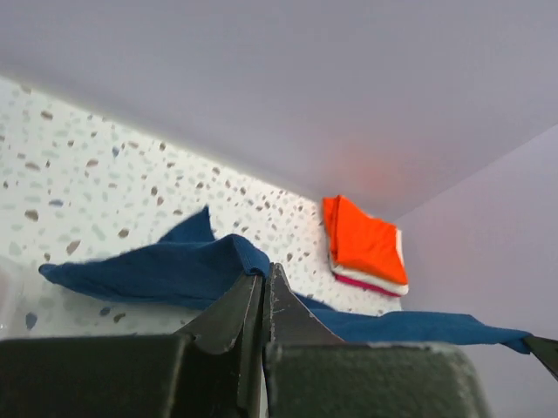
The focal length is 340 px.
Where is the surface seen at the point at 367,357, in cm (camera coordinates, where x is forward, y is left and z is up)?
(3.3, -0.8, -1.4)

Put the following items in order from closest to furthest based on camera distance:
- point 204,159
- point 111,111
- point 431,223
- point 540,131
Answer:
1. point 111,111
2. point 204,159
3. point 540,131
4. point 431,223

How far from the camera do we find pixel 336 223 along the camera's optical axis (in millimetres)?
879

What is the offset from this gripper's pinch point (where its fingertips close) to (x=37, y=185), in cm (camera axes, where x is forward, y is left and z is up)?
(38.0, 38.0, 6.5)

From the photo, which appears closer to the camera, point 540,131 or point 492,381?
point 492,381

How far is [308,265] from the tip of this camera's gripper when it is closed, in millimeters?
678

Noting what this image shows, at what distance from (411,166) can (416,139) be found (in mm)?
101

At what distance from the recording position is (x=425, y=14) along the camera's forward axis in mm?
579

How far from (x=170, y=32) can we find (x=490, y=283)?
90.3 centimetres

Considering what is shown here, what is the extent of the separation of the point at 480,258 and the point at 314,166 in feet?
1.636

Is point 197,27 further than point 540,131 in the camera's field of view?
No

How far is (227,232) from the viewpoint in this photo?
71.5cm

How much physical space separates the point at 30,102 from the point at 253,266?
66.5 cm

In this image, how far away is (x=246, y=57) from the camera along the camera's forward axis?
61.6 centimetres

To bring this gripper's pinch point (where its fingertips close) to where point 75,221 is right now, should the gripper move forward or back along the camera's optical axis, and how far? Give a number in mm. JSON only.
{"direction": "forward", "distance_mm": 388}

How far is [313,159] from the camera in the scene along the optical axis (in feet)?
2.805

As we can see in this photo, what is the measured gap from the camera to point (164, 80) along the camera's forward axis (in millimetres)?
640

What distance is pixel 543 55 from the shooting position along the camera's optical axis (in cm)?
66.5

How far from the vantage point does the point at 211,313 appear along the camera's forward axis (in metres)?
0.089

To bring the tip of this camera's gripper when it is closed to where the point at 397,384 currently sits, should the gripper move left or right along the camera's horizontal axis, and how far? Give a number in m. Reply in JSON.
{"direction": "right", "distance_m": 0.018}

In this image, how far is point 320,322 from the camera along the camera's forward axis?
0.271 feet

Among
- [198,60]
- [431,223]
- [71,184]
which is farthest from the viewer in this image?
[431,223]

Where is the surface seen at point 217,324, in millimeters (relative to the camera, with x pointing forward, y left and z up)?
(81, 16, -27)

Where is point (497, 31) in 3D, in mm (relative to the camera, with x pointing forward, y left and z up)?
(616, -390, 331)

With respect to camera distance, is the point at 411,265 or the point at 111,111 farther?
the point at 411,265

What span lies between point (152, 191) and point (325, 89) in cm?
39.8

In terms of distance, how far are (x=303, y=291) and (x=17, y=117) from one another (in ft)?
2.058
